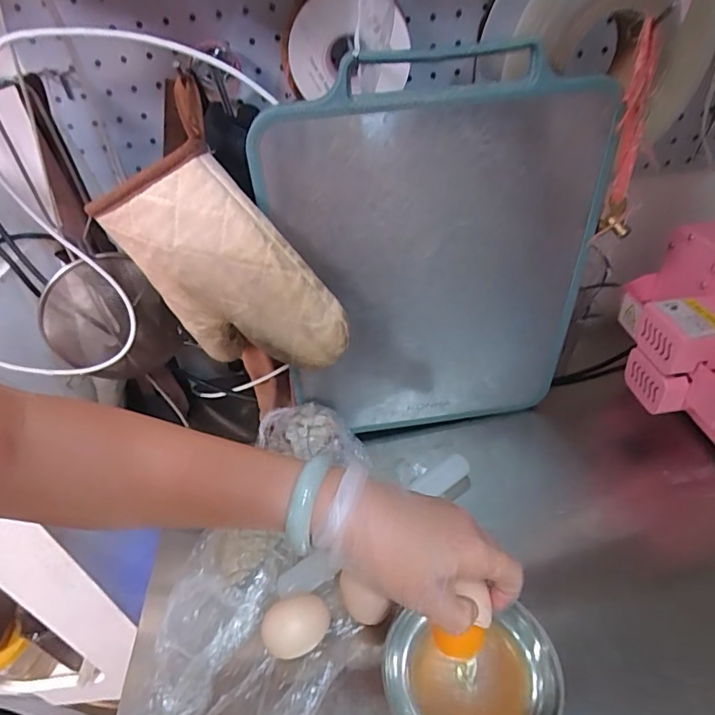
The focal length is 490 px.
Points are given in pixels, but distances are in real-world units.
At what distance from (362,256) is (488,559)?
0.833ft

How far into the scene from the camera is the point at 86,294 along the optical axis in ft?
1.713

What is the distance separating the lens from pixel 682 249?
511mm

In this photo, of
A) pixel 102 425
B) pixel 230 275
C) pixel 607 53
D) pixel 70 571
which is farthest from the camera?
pixel 70 571

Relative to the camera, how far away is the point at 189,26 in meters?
0.458

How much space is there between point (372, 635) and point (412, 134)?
15.55 inches

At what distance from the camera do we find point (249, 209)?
361 mm

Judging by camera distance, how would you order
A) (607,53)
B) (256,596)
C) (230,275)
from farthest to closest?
(607,53) > (256,596) > (230,275)

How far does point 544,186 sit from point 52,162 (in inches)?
16.93

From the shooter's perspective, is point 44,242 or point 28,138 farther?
point 44,242

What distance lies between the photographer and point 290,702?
373mm

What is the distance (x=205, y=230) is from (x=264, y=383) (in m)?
0.252

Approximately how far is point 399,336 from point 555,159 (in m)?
0.203

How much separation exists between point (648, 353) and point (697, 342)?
0.056 meters

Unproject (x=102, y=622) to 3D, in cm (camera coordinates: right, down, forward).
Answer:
(-33.5, 34.8, 64.2)

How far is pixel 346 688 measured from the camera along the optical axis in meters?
0.376

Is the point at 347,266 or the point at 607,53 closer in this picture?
the point at 347,266

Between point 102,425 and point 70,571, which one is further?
point 70,571

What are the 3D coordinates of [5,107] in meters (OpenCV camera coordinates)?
(-0.301, -0.213, 0.417)

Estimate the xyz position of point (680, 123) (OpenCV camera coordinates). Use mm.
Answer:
(352, -255, 533)

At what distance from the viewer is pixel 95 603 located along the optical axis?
61.0cm

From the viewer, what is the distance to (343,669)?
0.386 m

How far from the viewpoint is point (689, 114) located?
0.527 m
